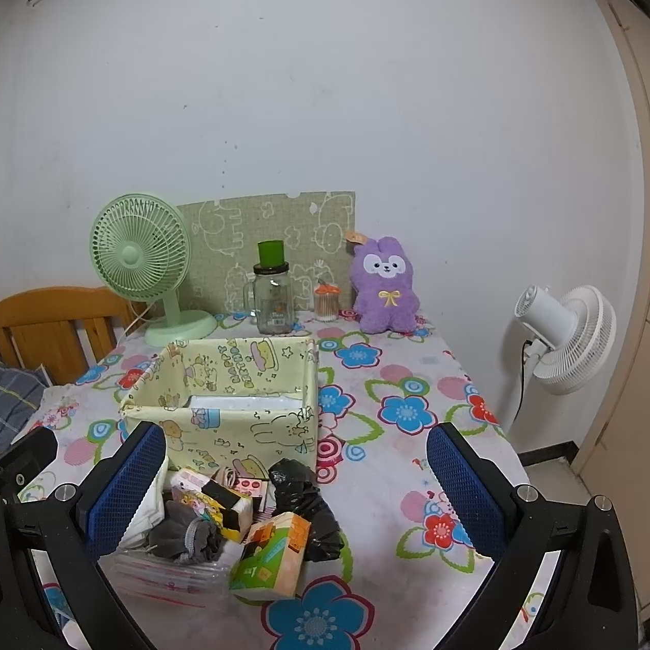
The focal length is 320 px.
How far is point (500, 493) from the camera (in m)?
0.06
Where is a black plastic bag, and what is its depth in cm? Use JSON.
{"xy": [303, 502], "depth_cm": 25.1}
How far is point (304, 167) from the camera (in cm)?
64.0
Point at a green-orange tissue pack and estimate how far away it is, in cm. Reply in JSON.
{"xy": [272, 558], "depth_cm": 18.6}
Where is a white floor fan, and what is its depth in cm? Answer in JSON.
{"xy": [565, 338], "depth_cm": 54.1}
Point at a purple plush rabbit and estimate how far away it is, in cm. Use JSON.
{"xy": [385, 286], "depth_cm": 61.2}
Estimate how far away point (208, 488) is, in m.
0.24
